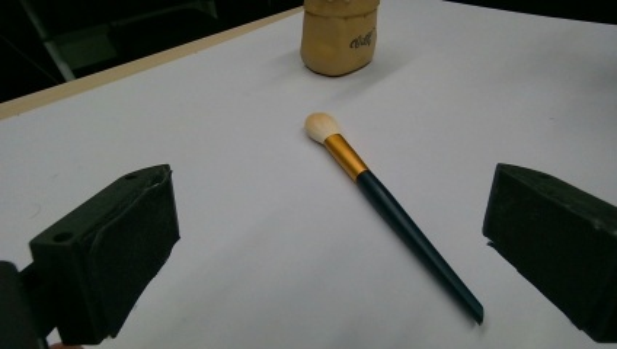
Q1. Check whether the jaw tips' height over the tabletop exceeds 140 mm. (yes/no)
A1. no

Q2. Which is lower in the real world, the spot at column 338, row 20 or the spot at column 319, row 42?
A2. spot at column 319, row 42

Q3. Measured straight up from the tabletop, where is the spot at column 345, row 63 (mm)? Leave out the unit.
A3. 15

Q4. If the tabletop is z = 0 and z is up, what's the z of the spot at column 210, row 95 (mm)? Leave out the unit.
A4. 0

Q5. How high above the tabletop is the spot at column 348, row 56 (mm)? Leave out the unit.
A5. 22

